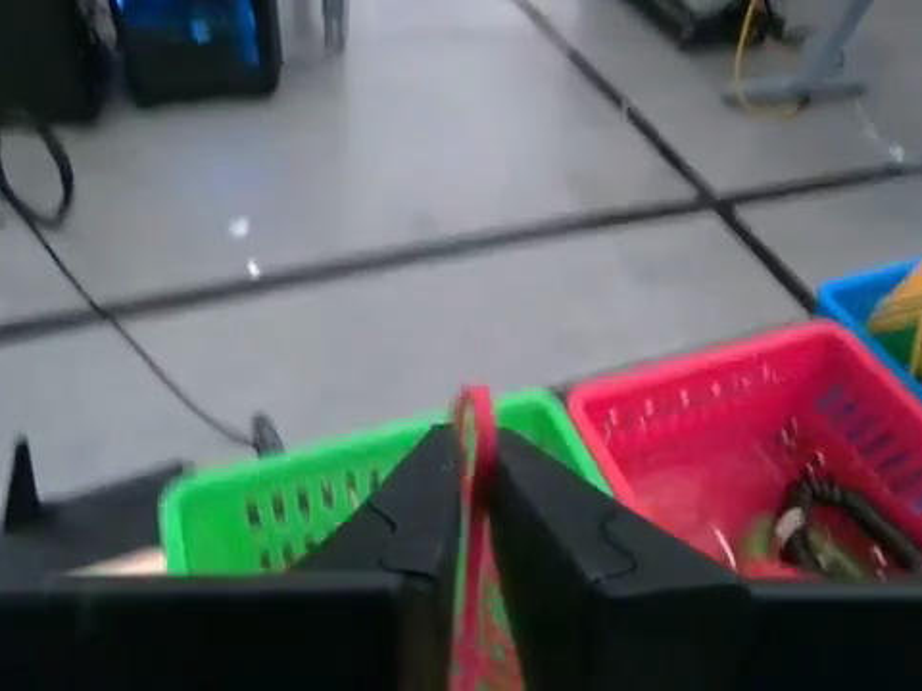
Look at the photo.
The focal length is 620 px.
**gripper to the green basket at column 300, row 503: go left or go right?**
Left

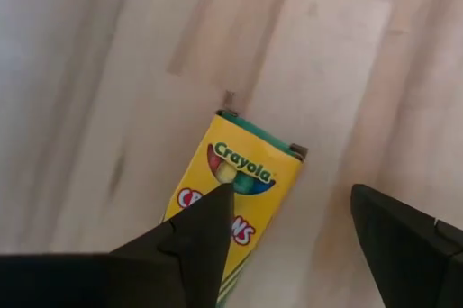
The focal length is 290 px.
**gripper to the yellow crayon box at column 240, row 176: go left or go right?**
Left

